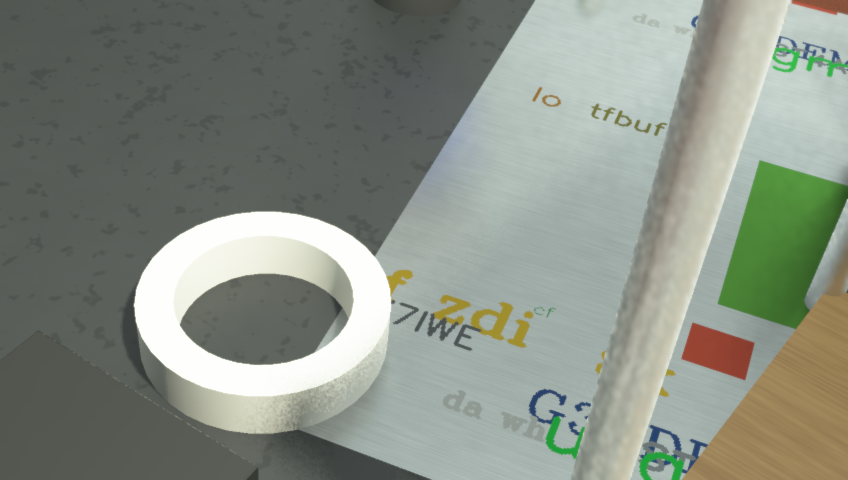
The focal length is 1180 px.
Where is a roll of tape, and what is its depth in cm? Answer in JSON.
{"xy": [262, 387], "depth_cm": 46.6}
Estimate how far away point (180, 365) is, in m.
0.471
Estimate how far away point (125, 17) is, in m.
0.688
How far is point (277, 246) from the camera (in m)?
0.534
